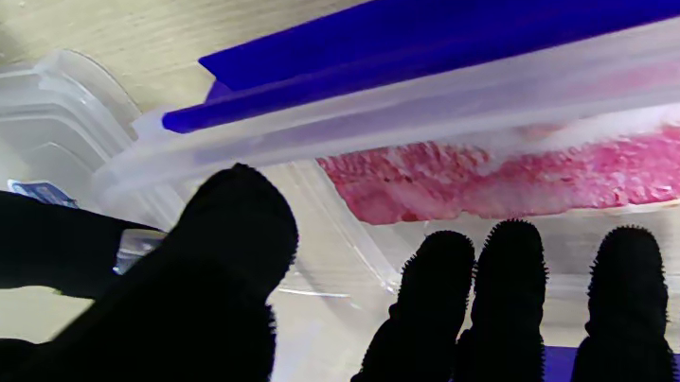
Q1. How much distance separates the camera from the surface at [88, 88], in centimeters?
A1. 23.5

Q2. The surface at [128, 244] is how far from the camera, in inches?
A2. 6.8

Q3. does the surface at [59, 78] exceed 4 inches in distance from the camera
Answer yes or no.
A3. Yes.

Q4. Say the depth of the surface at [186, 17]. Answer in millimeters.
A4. 186

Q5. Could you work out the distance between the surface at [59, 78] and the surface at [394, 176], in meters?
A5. 0.156

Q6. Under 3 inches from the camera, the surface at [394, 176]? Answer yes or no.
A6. No.

